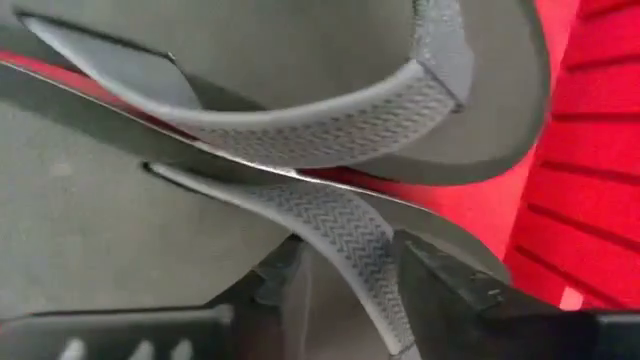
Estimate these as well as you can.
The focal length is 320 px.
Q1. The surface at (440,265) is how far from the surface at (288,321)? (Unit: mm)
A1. 38 millimetres

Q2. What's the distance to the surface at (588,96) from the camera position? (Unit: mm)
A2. 201 millimetres

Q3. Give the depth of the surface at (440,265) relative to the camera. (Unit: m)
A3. 0.077 metres

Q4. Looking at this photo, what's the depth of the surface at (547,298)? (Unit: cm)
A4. 20.5 centimetres

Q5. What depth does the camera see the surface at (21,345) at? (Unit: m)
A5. 0.036 metres

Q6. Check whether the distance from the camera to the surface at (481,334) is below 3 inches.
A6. yep

